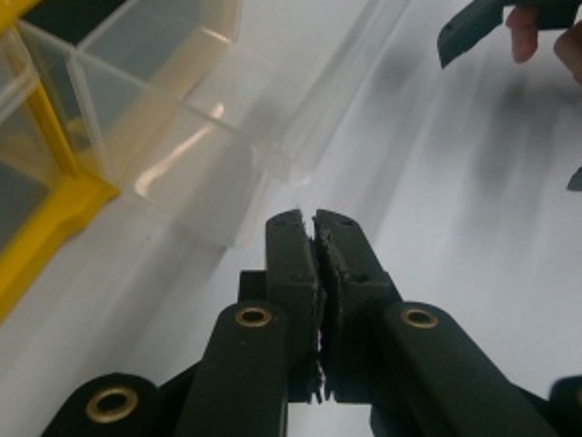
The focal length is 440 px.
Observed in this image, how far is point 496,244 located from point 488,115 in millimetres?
97

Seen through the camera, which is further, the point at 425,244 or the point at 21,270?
the point at 425,244

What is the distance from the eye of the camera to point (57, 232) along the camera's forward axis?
7.34 inches

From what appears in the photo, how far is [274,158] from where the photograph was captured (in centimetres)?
12.8

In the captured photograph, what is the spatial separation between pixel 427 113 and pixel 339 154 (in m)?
0.07

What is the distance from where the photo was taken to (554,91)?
32.1cm

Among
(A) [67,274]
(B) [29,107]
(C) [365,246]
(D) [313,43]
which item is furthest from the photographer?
(D) [313,43]

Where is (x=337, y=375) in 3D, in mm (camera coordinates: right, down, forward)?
(8, 29, 80)

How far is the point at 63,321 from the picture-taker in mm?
190

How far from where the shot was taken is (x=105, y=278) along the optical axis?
20.2 cm

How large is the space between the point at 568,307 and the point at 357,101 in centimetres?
16.9

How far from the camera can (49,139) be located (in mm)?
167

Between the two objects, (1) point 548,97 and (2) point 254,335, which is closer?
(2) point 254,335

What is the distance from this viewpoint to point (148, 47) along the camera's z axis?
0.559ft

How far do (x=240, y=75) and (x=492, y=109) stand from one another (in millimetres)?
171

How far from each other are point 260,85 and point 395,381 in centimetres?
24.1

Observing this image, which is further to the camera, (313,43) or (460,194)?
(313,43)

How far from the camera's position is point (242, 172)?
14.4cm

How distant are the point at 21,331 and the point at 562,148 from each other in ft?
1.09

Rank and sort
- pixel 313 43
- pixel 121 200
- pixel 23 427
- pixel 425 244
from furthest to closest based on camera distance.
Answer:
pixel 313 43
pixel 425 244
pixel 121 200
pixel 23 427

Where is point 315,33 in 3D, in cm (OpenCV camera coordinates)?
(1.7, -13.1, 30.9)

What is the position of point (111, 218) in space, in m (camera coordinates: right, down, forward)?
(-0.091, 0.000, 0.217)

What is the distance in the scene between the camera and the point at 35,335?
0.18 m
